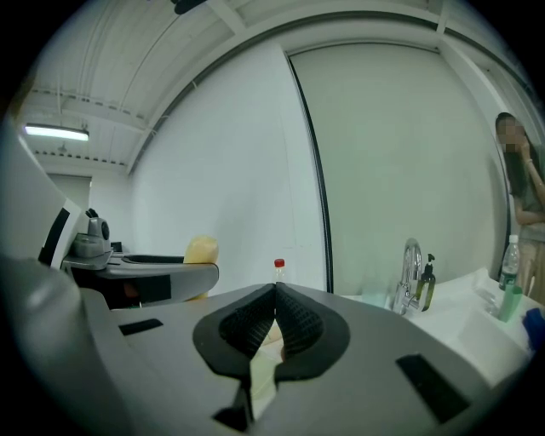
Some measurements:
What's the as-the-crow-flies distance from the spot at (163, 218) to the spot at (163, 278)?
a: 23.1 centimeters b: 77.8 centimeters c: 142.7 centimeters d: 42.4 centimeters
c
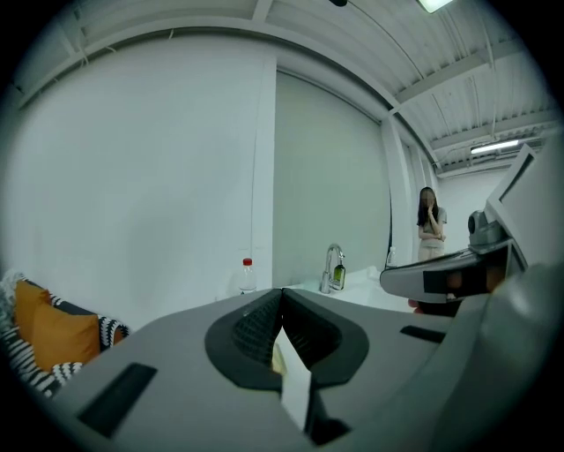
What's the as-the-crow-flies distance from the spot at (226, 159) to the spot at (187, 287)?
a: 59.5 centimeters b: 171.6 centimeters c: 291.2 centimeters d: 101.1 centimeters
a
